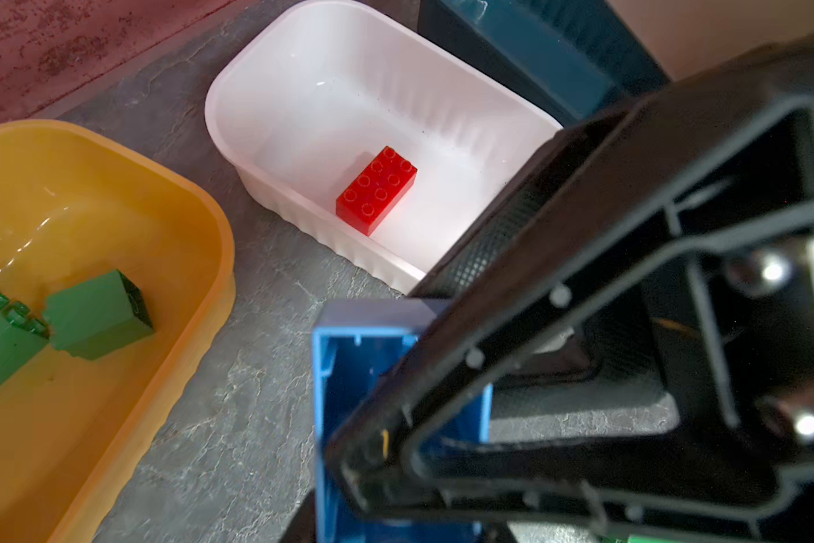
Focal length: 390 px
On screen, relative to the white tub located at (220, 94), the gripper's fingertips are lower.
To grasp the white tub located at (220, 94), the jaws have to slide left.
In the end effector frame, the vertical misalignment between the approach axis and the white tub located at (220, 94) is 7.9 cm up.
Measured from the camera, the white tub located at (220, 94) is 24.9 cm away.
